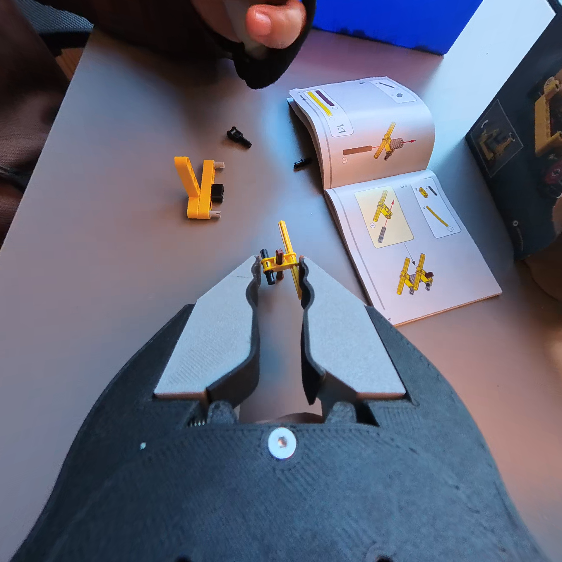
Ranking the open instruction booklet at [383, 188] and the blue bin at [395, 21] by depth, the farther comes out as the blue bin.
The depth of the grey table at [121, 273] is 17 cm.
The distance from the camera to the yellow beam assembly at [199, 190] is 18 cm.
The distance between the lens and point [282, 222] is 16 cm.
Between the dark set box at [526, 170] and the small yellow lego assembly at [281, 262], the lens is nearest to the small yellow lego assembly.
